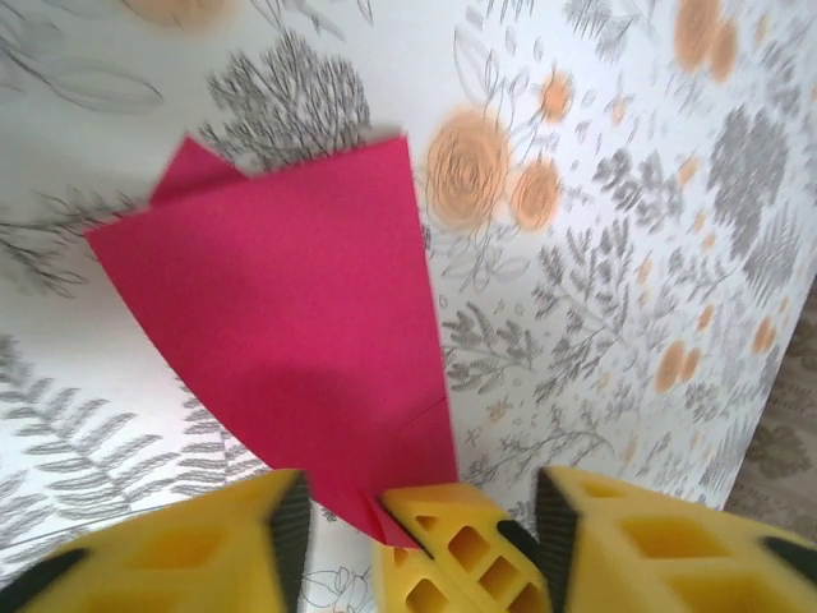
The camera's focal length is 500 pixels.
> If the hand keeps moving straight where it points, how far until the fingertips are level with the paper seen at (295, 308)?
2.3 inches
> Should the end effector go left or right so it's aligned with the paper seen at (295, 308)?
Left
